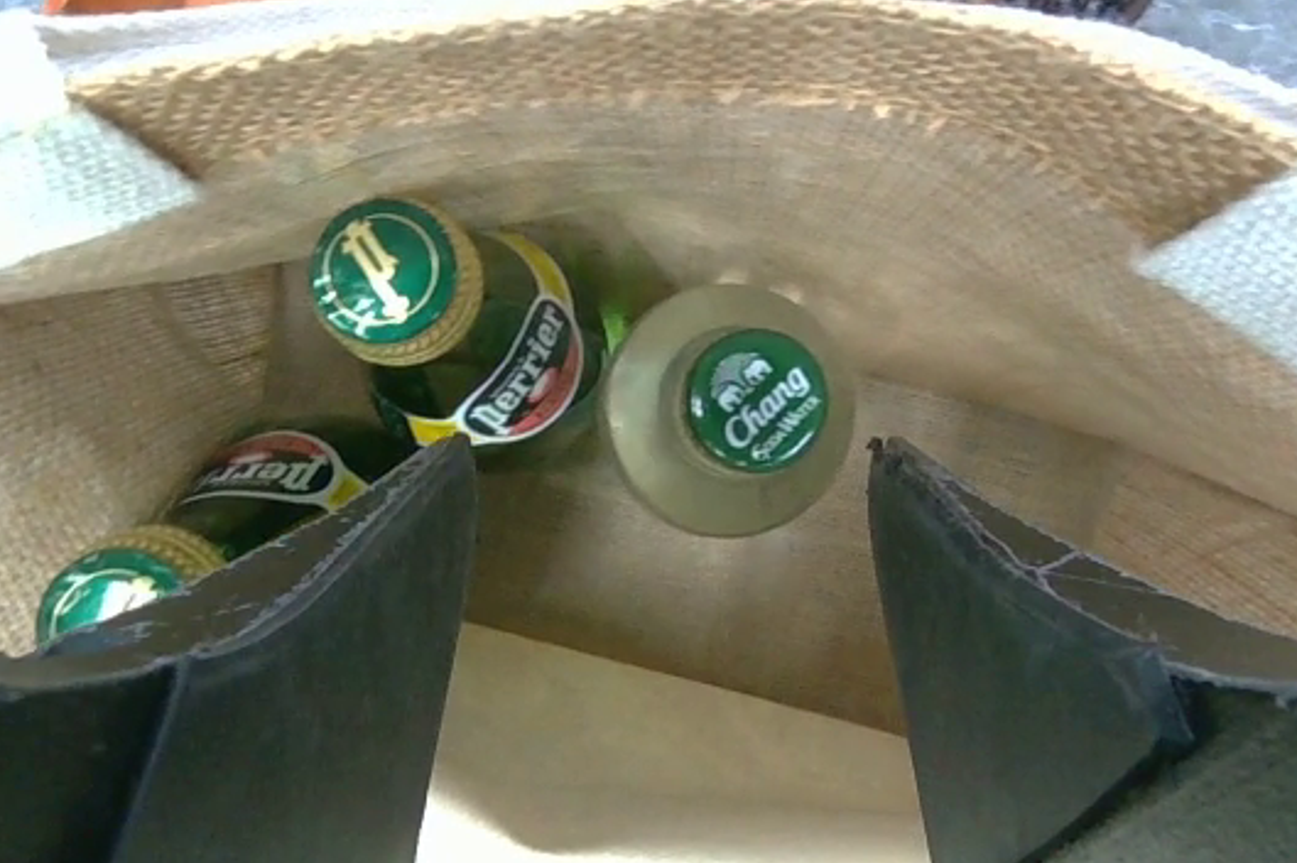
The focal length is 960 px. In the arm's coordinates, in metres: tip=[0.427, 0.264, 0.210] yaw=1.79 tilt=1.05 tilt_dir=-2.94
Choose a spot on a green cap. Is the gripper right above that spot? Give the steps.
Green cap: at (756, 388)
Where the gripper would land: (661, 483)
Offset right in the picture ≈ 0.016 m
Offset up in the picture ≈ 0.015 m
Picture right, in the arm's axes = (cos(yaw), sin(yaw)) = (cos(1.79), sin(1.79)) = (-0.217, 0.976)
Picture up, in the arm's axes = (-sin(yaw), cos(yaw)) = (-0.976, -0.217)
Move = offset right × picture right + offset up × picture up = 0.016 × (-0.217, 0.976) + 0.015 × (-0.976, -0.217) = (-0.018, 0.012) m
Goal = tip + move = (0.427, 0.264) + (-0.018, 0.012) = (0.409, 0.276) m
Length of the move = √((-0.018)² + 0.012²) = 0.022 m
Lined up (within 0.02 m)? 0.022 ≥ 0.02, so no
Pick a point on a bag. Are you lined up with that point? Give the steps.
Bag: at (1038, 253)
Where the gripper would land: (661, 483)
Offset right in the picture ≈ 0.055 m
Offset up in the picture ≈ 0.032 m
Picture right, in the arm's axes = (cos(yaw), sin(yaw)) = (cos(1.79), sin(1.79)) = (-0.217, 0.976)
Picture up, in the arm's axes = (-sin(yaw), cos(yaw)) = (-0.976, -0.217)
Move = offset right × picture right + offset up × picture up = 0.055 × (-0.217, 0.976) + 0.032 × (-0.976, -0.217) = (-0.043, 0.047) m
Goal = tip + move = (0.427, 0.264) + (-0.043, 0.047) = (0.384, 0.311) m
Length of the move = √((-0.043)² + 0.047²) = 0.064 m
Lined up (within 0.02 m)? 0.064 ≥ 0.02, so no
